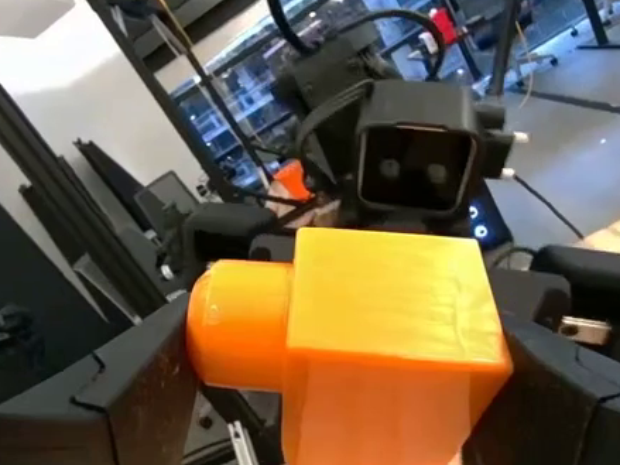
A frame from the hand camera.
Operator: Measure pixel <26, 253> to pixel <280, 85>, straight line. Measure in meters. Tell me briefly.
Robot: Roughly 3.4 m.
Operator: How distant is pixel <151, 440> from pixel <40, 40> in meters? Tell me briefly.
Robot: approx 4.7 m
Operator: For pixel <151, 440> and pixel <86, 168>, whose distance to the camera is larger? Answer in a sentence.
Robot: Pixel <86, 168> sits farther back.
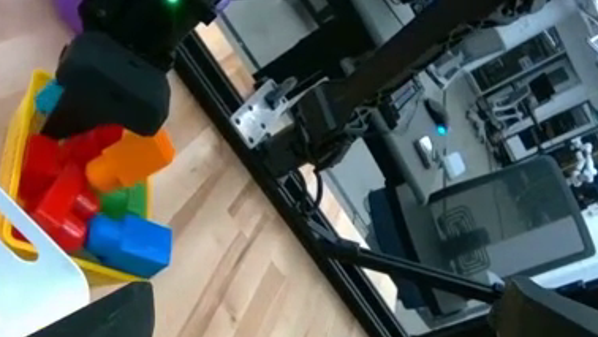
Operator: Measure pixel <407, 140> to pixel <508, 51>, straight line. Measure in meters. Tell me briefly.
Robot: Roughly 3.9 m.
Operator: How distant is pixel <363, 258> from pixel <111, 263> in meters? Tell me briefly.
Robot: approx 0.4 m
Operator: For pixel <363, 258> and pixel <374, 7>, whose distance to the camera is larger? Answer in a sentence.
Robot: Pixel <374, 7> sits farther back.
